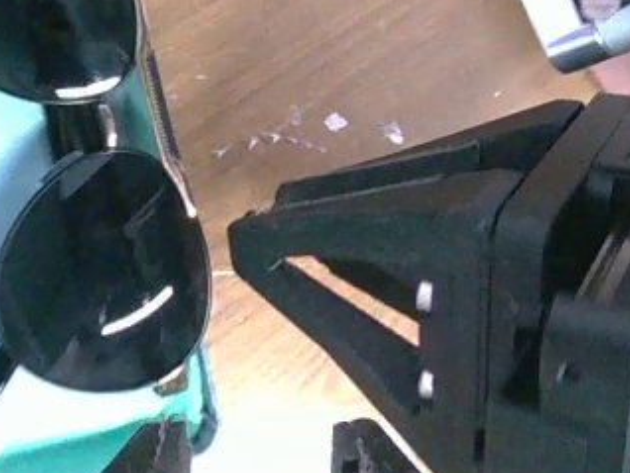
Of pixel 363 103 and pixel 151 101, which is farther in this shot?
pixel 363 103

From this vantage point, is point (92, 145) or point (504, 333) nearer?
point (504, 333)

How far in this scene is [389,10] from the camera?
0.815ft

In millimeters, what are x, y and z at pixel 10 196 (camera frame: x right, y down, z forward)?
(-79, -10, 197)

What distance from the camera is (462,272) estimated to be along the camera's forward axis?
13.5 cm

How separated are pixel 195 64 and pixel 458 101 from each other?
91 mm

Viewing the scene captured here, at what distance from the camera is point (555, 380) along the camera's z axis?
0.12 m

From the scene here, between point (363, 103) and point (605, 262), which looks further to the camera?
point (363, 103)

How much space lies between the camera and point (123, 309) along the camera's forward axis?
195 mm

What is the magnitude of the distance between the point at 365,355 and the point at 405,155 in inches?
1.90

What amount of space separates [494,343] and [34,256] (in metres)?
0.11

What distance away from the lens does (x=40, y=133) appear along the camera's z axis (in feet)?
0.66

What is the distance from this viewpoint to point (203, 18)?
0.22 m

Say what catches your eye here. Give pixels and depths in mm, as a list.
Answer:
- open case [50,446]: 202 mm
- black sunglasses [70,105]: 191 mm

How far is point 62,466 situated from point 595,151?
150 mm

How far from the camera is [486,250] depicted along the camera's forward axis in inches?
5.17

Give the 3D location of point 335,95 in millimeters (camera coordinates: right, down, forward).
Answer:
(6, -44, 242)

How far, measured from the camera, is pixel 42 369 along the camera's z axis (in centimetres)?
19.2
